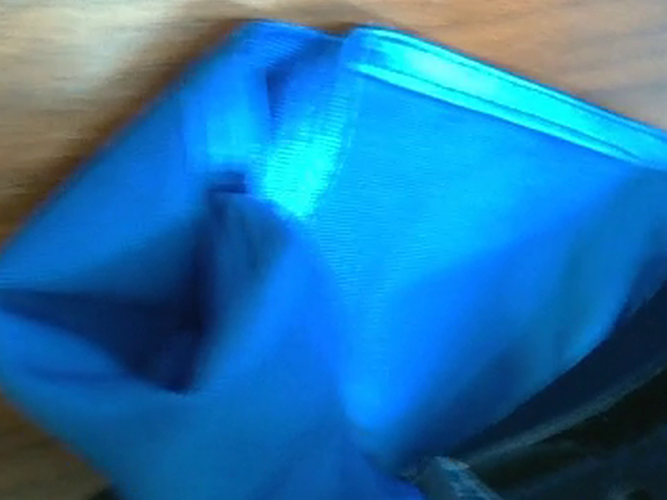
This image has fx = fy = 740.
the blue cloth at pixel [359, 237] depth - 145 millimeters
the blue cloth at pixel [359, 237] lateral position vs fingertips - right: 12 millimeters
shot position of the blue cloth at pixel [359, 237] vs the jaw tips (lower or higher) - higher
